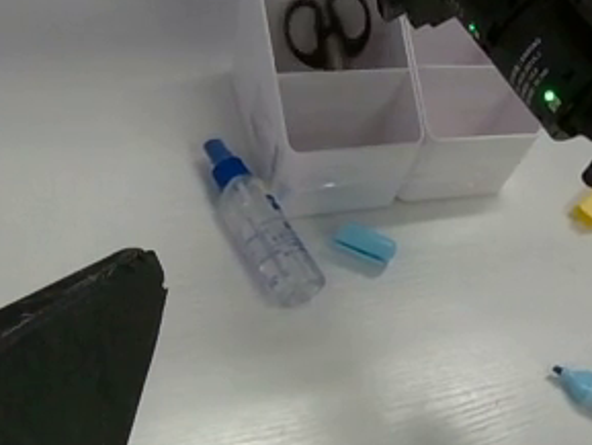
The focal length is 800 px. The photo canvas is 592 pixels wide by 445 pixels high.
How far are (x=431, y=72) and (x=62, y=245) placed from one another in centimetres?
25.4

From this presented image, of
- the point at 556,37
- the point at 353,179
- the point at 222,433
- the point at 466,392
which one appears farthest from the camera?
the point at 353,179

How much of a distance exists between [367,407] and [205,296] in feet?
0.384

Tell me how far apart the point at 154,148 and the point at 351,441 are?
0.235m

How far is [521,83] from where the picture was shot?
1.150 feet

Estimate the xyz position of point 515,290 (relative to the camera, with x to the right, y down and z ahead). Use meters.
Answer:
(0.151, 0.047, 0.543)

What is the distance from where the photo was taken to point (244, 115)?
0.577 metres

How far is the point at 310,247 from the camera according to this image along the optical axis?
0.534 m

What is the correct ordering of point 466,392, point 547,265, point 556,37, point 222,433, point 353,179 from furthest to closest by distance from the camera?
1. point 547,265
2. point 353,179
3. point 466,392
4. point 222,433
5. point 556,37

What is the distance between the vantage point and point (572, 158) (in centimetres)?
63.0

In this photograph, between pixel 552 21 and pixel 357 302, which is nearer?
pixel 552 21

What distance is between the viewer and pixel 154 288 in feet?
0.513

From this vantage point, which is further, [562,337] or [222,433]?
[562,337]

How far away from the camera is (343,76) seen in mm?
504

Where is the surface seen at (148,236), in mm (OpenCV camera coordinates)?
(-89, 8, 516)

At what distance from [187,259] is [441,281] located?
0.544 feet

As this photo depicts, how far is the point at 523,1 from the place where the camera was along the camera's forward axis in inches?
13.58

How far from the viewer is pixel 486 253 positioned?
0.557m

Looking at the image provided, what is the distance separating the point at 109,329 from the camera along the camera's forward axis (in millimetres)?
135

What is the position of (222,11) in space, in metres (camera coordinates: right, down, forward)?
(-0.058, -0.169, 0.649)

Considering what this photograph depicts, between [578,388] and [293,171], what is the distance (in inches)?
8.94

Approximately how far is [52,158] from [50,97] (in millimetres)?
53

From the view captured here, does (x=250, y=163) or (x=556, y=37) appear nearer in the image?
(x=556, y=37)
